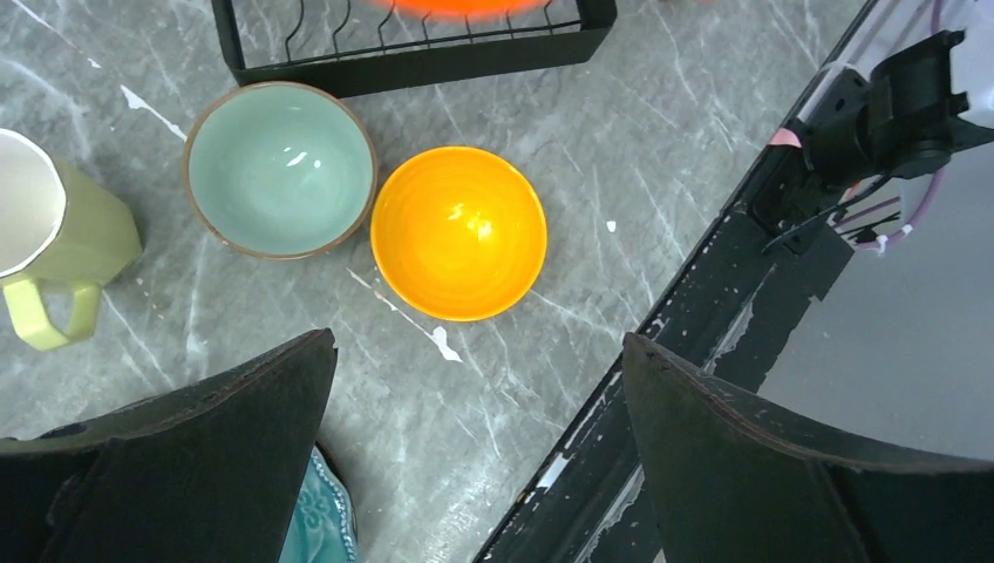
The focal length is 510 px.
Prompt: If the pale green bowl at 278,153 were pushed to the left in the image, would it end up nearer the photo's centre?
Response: no

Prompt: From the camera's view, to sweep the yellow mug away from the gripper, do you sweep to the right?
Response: no

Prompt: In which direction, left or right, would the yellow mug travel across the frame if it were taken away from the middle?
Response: left

